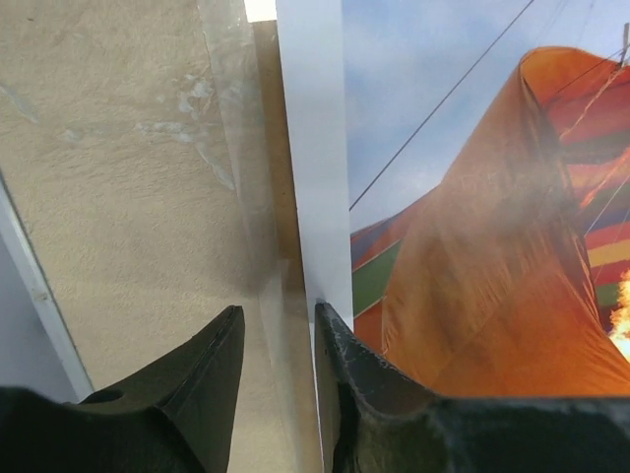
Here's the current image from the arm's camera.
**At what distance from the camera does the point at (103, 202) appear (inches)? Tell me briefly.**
Close to 5.5 inches.

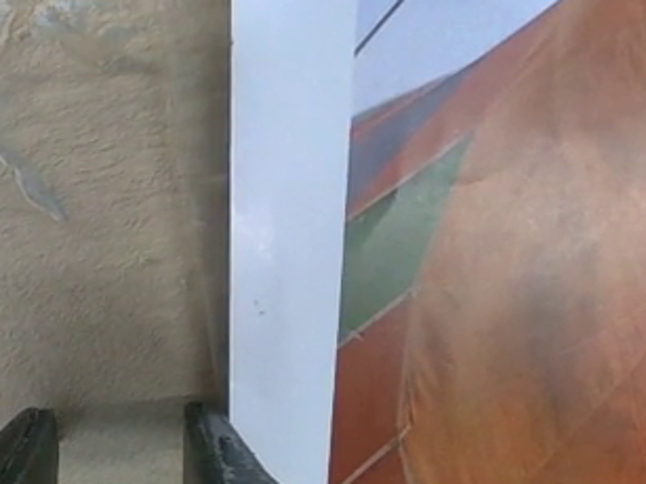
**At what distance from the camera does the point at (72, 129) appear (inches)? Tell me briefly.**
Close to 5.0 inches.

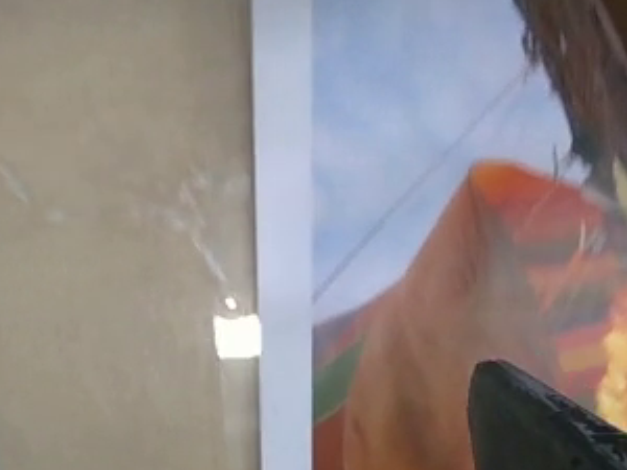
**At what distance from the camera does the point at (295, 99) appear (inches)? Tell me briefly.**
Close to 10.1 inches.

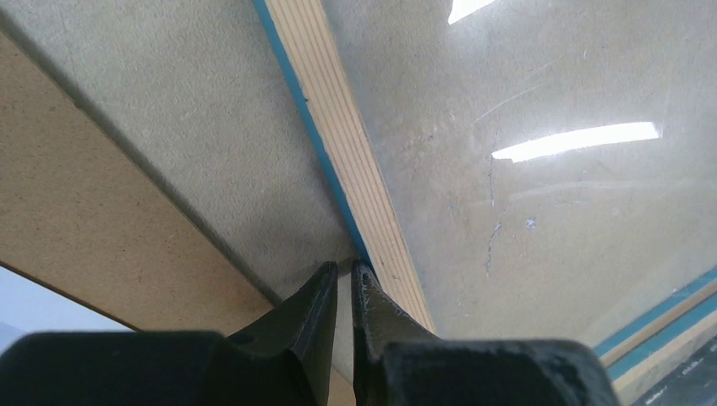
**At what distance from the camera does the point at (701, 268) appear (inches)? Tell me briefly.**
Close to 10.3 inches.

